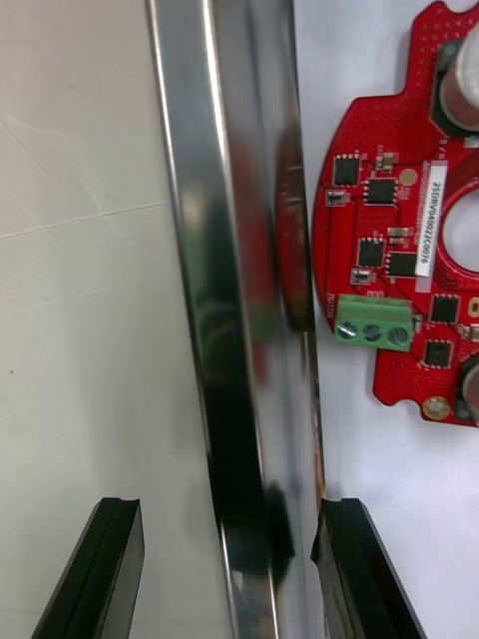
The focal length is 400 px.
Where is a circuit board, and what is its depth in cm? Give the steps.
Pixel: (376, 185)
Opposite edges: (314, 214), (447, 214)
Span in pixels = 447 - 314 = 133 px
Real span ≈ 2.8 cm
Distance = focal length · real span / span in pixels = 400 · 2.8 / 133 = 8.4 cm
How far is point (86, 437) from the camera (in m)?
0.119
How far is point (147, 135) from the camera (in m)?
0.094
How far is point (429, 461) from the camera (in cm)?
10.4
